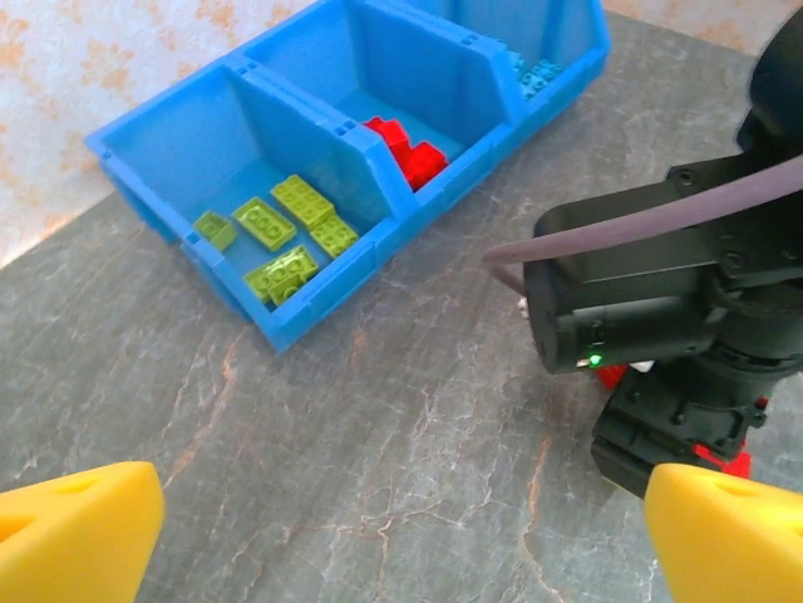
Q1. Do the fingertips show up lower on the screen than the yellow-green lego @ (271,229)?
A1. Yes.

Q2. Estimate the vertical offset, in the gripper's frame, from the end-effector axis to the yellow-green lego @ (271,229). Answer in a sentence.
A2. In gripper coordinates, the vertical correction needed to align with the yellow-green lego @ (271,229) is 7.1cm down.

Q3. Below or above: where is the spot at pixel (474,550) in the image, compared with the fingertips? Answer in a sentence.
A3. In the image, the spot at pixel (474,550) is below the fingertips.

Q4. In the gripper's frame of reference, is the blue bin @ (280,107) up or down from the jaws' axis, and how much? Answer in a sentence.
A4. The up/down offset of the blue bin @ (280,107) from the tool axis, in the gripper's frame, is 3.8cm up.

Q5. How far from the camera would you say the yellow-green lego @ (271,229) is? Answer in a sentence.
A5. The yellow-green lego @ (271,229) appears at a camera distance of 47.4cm.

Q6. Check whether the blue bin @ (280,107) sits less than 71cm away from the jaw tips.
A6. Yes

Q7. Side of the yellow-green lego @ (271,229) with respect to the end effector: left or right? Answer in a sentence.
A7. With respect to the fingers, the yellow-green lego @ (271,229) is located on the left.

